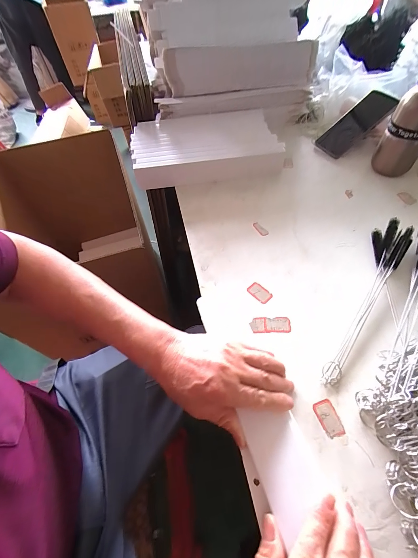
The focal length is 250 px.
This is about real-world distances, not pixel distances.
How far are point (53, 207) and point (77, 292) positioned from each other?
42.43 inches

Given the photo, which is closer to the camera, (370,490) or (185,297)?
(370,490)

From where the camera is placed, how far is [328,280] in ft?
1.254

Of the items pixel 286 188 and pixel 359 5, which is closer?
pixel 286 188

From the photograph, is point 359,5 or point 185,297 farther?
point 185,297

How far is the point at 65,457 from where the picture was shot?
26.0 cm

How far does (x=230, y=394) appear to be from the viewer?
0.250 meters

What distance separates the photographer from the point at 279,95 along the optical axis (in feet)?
1.953

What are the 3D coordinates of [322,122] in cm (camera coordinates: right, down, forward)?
(28.2, -38.7, 61.5)

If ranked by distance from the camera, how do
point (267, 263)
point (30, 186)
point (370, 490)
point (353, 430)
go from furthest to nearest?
point (30, 186), point (267, 263), point (353, 430), point (370, 490)

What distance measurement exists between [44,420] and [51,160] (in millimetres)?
1091

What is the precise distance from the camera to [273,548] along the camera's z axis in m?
0.210

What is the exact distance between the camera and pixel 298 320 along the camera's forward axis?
346 mm

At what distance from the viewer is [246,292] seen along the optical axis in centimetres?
38.1

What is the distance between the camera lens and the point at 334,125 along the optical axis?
0.559 metres

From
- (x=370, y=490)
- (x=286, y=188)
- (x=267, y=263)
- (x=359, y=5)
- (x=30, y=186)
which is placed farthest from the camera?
(x=30, y=186)

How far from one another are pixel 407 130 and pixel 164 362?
1.822 ft

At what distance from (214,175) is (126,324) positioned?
365mm

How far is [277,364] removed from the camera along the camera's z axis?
0.932 ft

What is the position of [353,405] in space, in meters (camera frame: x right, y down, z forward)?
(0.166, 0.145, 0.286)

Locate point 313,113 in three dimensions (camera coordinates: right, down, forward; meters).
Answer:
(0.265, -0.422, 0.632)

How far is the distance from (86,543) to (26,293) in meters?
0.274

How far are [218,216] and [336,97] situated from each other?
0.437 m
